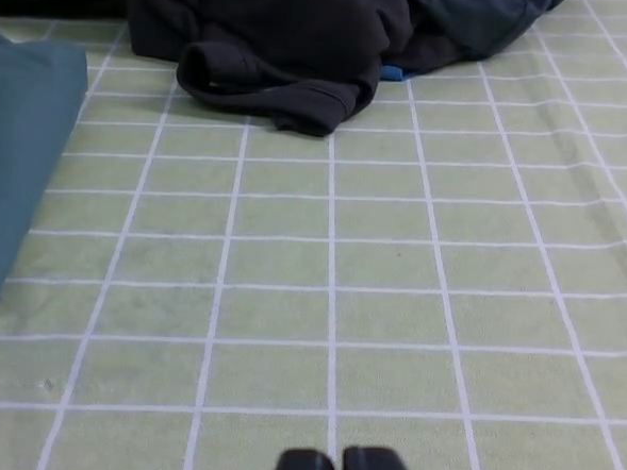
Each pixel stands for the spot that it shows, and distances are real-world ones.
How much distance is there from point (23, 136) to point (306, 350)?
0.186 meters

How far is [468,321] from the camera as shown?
0.401 metres

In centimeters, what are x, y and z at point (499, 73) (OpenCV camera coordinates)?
(11.9, -10.3, 62.3)

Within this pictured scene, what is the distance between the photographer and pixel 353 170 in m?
0.513

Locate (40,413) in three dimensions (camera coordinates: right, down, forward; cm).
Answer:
(-10.0, 6.5, 35.2)

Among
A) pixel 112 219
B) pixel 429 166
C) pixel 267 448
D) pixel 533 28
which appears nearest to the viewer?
pixel 267 448

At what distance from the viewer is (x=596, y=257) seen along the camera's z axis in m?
0.444

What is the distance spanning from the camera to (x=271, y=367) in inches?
14.78

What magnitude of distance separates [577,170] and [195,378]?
253mm

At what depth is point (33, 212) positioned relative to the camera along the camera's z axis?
451 millimetres

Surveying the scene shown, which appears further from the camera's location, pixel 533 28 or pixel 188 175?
pixel 533 28

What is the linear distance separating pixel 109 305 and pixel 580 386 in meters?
0.195

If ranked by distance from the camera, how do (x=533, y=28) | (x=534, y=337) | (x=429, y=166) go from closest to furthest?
1. (x=534, y=337)
2. (x=429, y=166)
3. (x=533, y=28)

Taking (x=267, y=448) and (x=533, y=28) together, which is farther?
(x=533, y=28)

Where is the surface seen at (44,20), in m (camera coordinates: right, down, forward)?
(-0.190, -0.151, 0.689)

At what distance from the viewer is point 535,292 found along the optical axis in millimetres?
420

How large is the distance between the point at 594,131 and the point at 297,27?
0.181 metres

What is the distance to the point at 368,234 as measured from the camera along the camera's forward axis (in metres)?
0.459

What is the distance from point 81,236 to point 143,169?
0.226ft

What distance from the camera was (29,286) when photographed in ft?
1.371

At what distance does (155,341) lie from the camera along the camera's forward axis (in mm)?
388

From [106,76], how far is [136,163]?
0.117 meters

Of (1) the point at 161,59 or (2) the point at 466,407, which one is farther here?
(1) the point at 161,59
